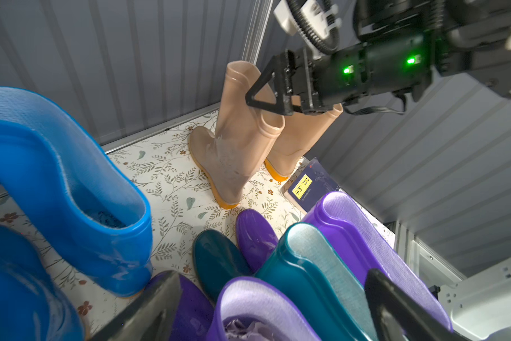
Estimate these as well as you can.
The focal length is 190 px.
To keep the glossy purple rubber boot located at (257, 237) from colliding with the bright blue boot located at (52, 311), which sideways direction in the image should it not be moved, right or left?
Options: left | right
left
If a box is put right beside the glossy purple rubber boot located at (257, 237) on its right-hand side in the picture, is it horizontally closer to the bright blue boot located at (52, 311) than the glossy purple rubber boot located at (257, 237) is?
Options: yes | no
no
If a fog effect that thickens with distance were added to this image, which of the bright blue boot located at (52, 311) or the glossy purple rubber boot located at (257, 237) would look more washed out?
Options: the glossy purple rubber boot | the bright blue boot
the glossy purple rubber boot
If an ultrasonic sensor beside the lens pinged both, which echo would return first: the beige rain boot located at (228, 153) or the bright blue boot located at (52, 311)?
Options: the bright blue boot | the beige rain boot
the bright blue boot
